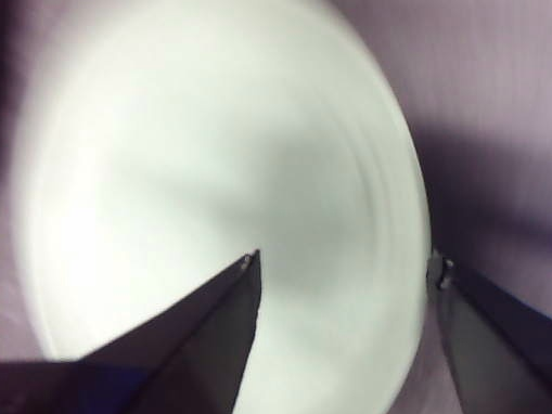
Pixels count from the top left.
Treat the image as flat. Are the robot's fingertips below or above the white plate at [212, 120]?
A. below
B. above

A

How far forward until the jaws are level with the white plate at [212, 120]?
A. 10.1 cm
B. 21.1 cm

A

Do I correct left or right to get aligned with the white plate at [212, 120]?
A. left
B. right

A

